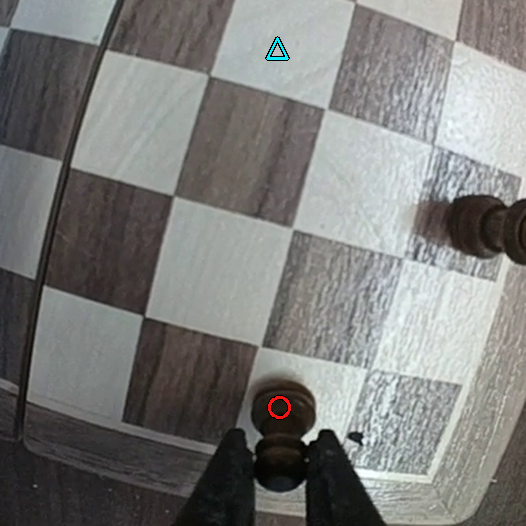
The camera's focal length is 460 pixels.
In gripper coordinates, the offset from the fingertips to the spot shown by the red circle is 0.0 centimeters to the left, 0.1 centimeters up and 1.2 centimeters forward.
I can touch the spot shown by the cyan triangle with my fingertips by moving 0.1 centimeters to the left, 7.8 centimeters up and 5.4 centimeters forward.
